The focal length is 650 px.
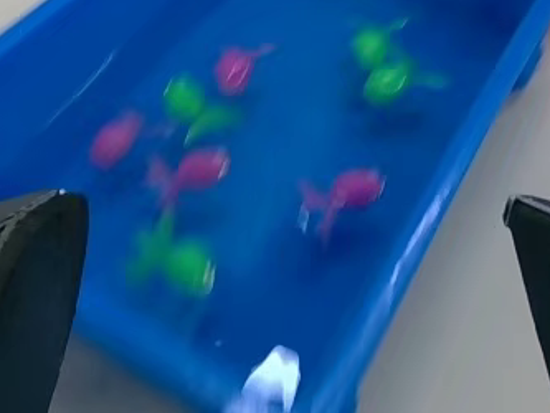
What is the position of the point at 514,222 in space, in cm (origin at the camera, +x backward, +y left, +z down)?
(-10.0, -3.7, 0.2)

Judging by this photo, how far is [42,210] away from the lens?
0.083 metres

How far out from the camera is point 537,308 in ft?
0.310

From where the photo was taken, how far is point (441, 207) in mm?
214

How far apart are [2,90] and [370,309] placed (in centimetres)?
16.9

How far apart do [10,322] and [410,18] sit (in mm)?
329

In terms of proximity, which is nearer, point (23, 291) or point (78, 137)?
point (23, 291)

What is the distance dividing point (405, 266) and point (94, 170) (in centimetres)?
15.7

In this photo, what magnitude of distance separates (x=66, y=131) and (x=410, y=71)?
0.177 meters

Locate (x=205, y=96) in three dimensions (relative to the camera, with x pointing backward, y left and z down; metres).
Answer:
(-0.321, 0.036, -0.055)

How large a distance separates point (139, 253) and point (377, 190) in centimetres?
10.6

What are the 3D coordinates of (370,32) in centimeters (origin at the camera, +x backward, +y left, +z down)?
(-35.8, -5.3, -9.8)

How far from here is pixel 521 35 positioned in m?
0.268

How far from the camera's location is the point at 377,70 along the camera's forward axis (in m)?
0.334

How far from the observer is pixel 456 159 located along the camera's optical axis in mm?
223

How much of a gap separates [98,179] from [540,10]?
0.211 meters

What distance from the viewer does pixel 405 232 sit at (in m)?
0.207

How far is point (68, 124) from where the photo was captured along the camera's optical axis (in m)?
0.291

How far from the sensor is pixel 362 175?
29.0 cm
